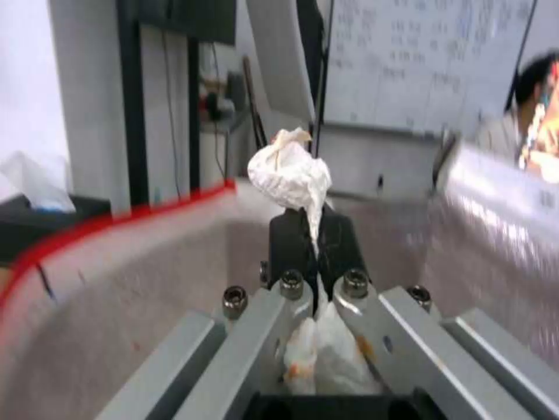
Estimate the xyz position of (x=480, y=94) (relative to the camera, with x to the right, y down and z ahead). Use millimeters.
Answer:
(1766, -774, 2506)

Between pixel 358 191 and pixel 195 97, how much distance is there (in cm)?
205.4

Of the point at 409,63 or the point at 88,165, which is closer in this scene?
the point at 88,165

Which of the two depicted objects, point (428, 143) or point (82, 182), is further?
point (428, 143)

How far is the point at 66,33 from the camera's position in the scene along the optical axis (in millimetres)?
627

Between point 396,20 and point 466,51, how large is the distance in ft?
2.085

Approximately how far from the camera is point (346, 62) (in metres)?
2.475

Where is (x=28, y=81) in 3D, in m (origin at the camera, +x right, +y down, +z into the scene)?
(-0.558, -0.214, 0.624)

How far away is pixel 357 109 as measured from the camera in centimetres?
256.6

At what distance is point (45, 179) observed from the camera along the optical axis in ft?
1.943

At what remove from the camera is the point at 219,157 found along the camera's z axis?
1.766m

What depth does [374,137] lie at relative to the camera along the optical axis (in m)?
2.811

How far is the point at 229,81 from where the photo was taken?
2.328 meters

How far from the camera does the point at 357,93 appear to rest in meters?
2.532

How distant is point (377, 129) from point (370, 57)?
473 mm

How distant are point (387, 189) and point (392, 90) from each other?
2.551 feet

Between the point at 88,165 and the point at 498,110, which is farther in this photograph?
the point at 498,110

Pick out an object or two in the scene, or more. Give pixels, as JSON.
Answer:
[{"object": "crumpled white tissue", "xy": [289, 171]}]
